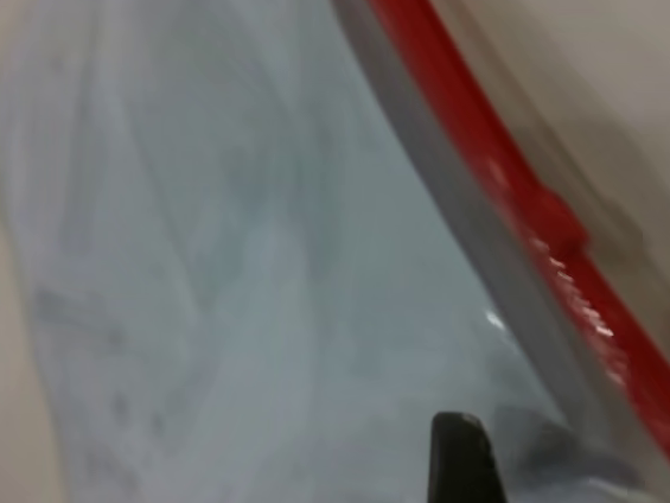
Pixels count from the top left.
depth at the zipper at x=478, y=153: 0.155 m
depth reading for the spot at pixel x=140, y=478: 0.261 m
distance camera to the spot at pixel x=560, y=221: 0.143 m
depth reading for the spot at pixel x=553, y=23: 0.158 m
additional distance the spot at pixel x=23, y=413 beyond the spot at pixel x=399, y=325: 0.154 m
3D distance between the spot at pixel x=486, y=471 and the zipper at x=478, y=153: 0.075 m
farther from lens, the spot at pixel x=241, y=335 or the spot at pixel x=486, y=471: the spot at pixel x=241, y=335
